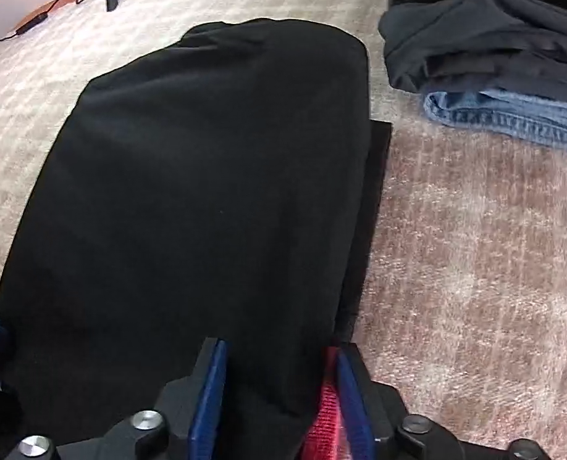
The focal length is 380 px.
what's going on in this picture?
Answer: a gripper is reaching toward a black piece of fabric with something red by its fingers, lying on a mottled beige and brownish surface, with a stack of folded dark and denim clothes at the upper right.
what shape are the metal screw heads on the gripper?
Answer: the screw heads are round.
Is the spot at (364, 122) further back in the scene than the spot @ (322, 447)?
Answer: yep
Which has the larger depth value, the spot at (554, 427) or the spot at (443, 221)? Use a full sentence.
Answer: Given the spot at (554, 427) and the spot at (443, 221), the farther one from the lens is the spot at (443, 221).
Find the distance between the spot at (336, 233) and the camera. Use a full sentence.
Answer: The estimated depth of the spot at (336, 233) from the camera is 5.0 inches.
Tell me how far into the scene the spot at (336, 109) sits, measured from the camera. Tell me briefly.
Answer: The spot at (336, 109) sits 5.7 inches from the camera.
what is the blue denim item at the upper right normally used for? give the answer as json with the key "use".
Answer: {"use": "being worn as clothing"}
